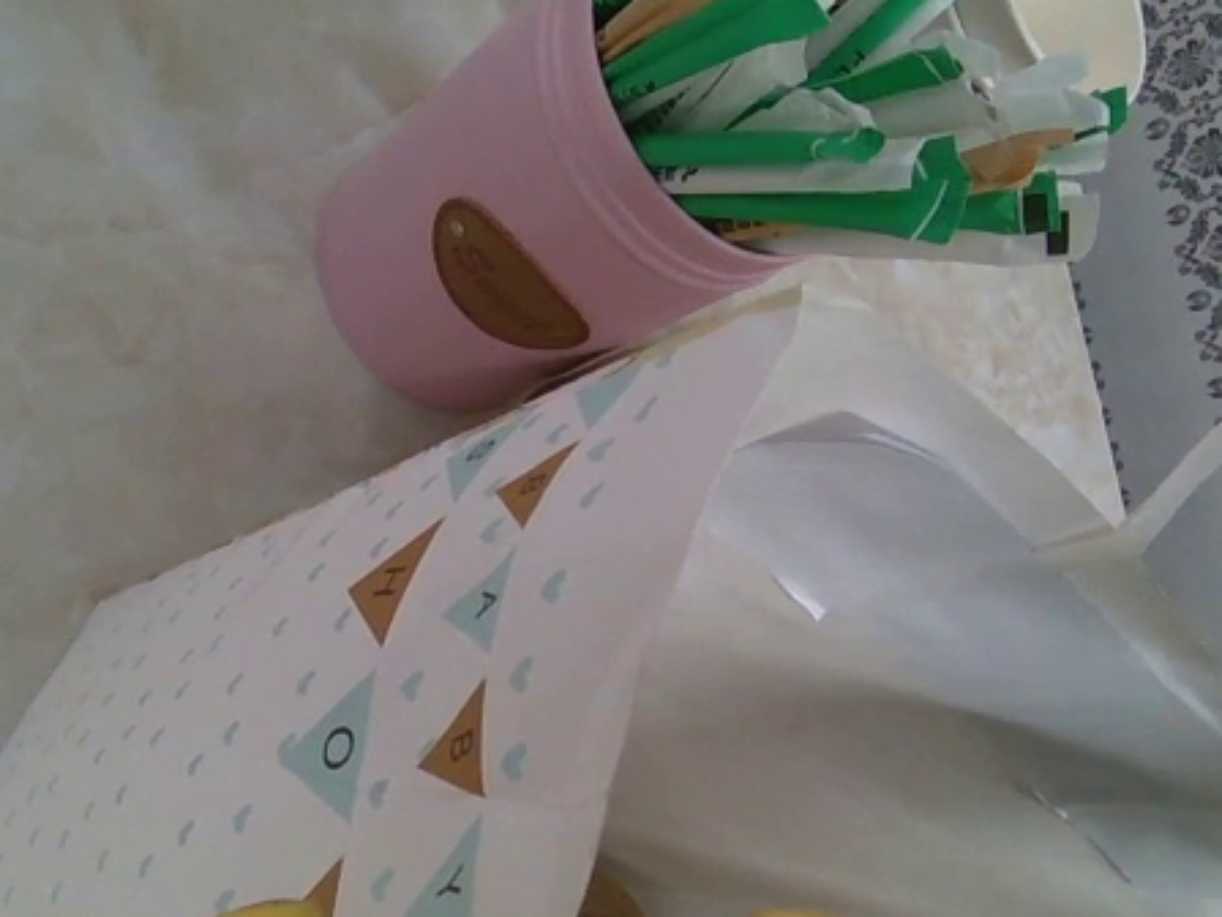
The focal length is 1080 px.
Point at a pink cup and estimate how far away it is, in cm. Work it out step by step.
Position in the image: (505, 244)
Edges: (442, 86), (591, 352)
Size in the image = √((591 − 442)² + (352 − 86)²) = 305 px
Real size ≈ 9.0 cm
Depth = focal length × real size ÷ size in the image = 1080 × 9.0 ÷ 305 = 31.9 cm
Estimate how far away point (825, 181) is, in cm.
22.7
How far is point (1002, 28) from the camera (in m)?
0.311
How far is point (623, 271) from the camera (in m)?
0.293
